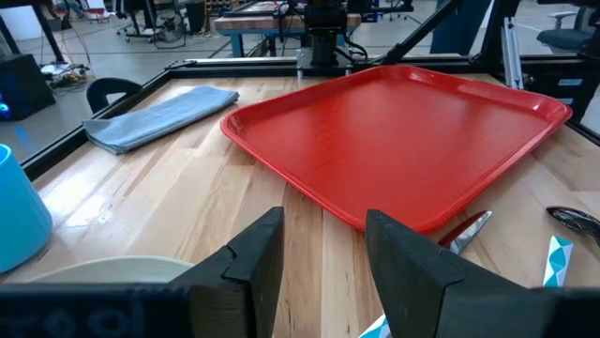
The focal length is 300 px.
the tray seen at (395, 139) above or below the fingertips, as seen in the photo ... above
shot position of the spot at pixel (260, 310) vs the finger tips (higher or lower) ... lower
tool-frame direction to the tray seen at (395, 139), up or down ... down
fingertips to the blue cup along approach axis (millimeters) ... 144
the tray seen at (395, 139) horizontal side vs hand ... right
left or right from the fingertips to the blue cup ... left
